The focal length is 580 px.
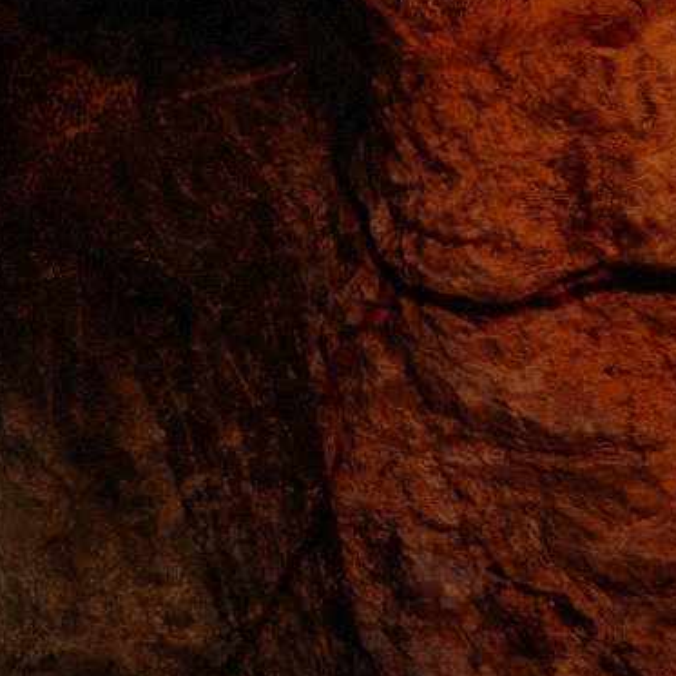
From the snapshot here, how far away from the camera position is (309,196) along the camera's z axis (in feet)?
6.21

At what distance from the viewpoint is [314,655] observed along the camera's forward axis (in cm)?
206

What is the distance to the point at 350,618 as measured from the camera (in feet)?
6.22

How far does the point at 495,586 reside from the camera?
5.25 ft

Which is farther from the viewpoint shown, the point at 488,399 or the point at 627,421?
the point at 488,399

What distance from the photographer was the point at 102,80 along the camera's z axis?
1.88m

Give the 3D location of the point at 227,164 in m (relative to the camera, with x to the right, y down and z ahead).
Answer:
(-0.39, -0.62, 1.98)

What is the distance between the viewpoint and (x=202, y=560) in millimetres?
2310

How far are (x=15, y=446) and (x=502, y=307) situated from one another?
2036 millimetres

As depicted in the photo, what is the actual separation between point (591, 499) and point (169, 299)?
157 centimetres

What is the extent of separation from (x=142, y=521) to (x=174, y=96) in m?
1.62

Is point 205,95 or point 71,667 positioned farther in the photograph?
point 71,667

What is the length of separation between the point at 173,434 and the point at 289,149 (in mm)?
1188

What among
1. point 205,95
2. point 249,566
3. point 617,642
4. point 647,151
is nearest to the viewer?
point 647,151

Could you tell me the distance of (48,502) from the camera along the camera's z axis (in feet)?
8.05

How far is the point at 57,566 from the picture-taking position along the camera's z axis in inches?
97.2

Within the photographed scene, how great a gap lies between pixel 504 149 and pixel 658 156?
35cm

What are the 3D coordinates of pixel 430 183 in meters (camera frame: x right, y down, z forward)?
(0.25, -0.42, 1.50)

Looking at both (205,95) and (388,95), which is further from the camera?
(205,95)

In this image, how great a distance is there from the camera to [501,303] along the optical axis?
1.44 meters

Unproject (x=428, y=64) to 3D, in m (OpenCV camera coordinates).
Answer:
(0.23, -0.69, 1.36)

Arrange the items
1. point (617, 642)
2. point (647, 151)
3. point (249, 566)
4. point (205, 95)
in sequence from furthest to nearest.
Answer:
1. point (249, 566)
2. point (205, 95)
3. point (617, 642)
4. point (647, 151)

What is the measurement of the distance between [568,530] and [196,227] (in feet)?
5.04
